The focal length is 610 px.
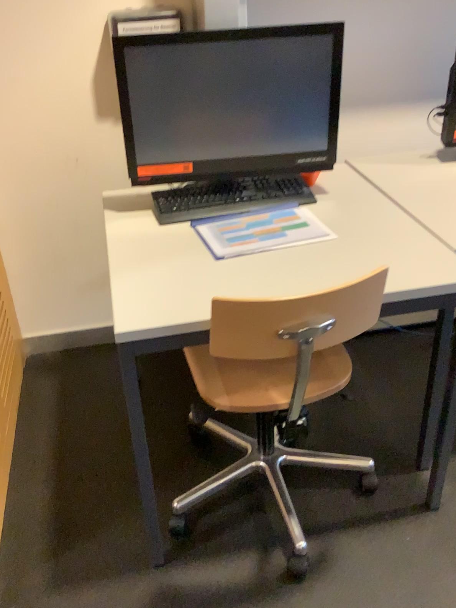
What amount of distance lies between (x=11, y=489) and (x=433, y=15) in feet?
6.69

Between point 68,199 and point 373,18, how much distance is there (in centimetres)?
121

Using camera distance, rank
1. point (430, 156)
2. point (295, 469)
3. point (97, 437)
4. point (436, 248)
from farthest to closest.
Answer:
point (430, 156) > point (97, 437) > point (295, 469) > point (436, 248)

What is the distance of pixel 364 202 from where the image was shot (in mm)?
1702

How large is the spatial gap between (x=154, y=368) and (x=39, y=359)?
472 millimetres

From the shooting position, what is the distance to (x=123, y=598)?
1514mm

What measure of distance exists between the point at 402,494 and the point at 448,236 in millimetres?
744

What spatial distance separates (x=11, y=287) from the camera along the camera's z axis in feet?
7.33

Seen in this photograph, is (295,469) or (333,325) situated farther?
(295,469)

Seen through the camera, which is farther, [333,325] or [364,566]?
[364,566]

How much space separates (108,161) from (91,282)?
487 millimetres

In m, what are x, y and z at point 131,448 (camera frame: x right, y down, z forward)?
(-0.22, 0.33, 1.39)

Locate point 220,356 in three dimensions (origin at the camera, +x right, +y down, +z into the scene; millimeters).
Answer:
(-15, 108, 1262)

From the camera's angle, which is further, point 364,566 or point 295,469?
point 295,469

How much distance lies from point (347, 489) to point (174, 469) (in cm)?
51

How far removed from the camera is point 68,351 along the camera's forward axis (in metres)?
2.41

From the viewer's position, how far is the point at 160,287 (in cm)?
134

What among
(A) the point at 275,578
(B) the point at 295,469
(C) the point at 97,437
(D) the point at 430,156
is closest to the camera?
(A) the point at 275,578

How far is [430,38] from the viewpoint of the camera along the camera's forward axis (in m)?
2.08

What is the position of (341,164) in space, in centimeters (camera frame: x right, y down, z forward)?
(38, -47, 206)

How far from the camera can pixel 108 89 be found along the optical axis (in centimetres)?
197

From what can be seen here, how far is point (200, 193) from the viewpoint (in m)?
1.73

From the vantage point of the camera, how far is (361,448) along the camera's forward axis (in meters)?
1.87
